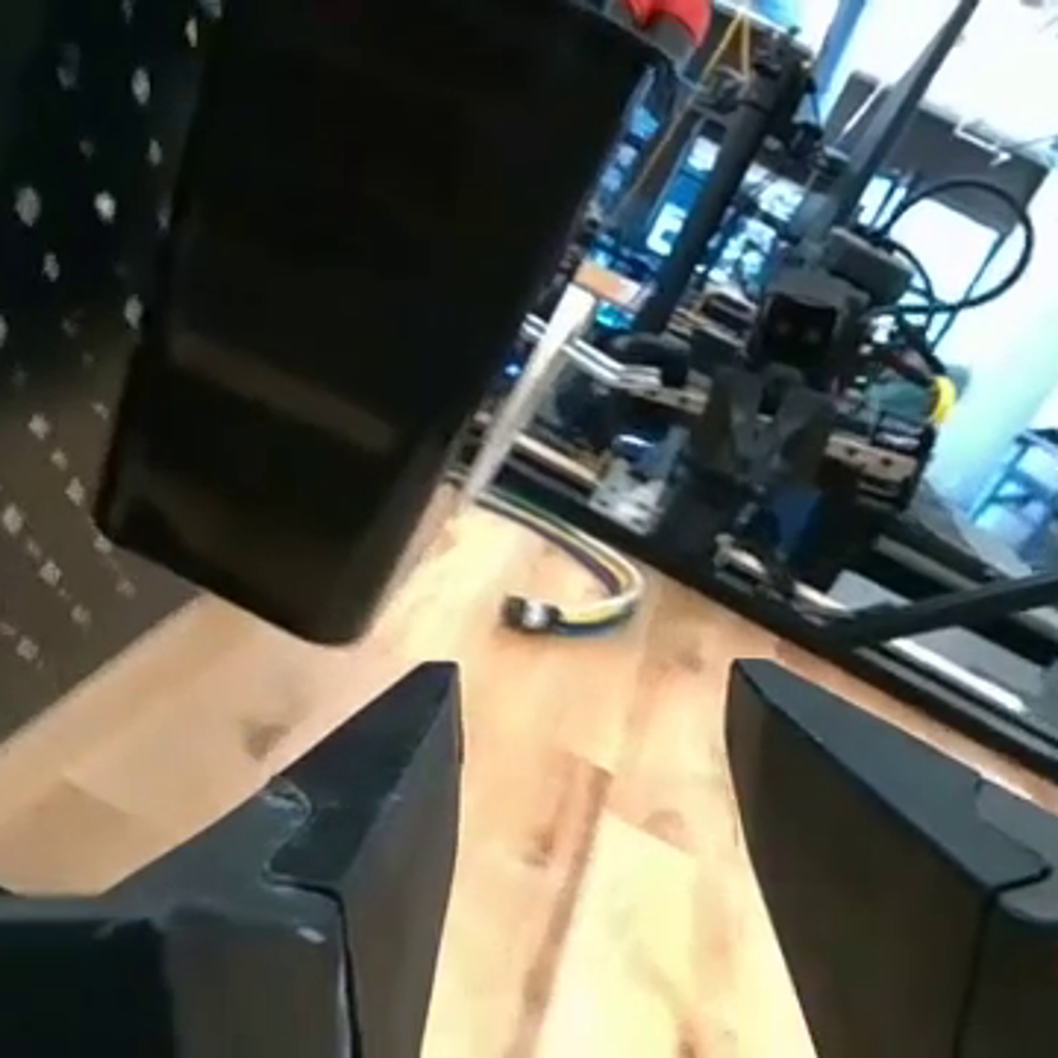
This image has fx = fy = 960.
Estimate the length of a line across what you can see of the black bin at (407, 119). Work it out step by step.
Physical span ~ 7.2 cm
Opposite edges: (178, 196), (507, 352)
Span in pixels = sqrt((507 - 178)**2 + (352 - 196)**2) = 364 px
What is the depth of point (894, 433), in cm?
54.7
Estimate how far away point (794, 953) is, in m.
0.087
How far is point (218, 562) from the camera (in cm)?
21.2
